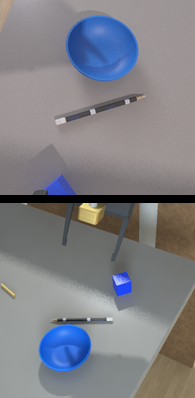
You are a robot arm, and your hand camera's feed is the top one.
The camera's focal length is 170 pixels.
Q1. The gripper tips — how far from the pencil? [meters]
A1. About 0.149 metres.

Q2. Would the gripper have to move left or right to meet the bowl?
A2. Left.

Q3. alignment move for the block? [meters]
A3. Left: 0.066 metres; down: 0.067 metres.

